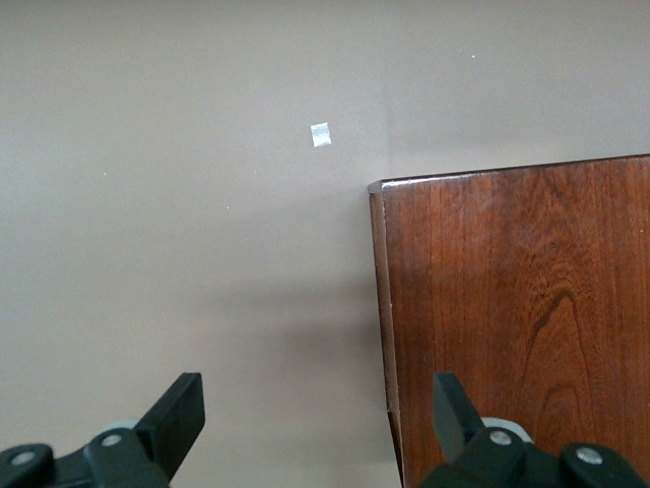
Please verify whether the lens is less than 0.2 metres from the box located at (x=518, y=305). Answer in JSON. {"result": false}
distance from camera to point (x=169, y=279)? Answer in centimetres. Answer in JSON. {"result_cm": 57.9}
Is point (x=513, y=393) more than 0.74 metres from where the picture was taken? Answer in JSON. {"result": false}
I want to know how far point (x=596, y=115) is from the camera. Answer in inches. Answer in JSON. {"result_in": 20.8}
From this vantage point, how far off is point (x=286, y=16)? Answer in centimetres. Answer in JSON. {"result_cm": 52.6}
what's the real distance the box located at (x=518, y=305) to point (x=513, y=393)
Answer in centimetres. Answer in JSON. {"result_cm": 8.5}
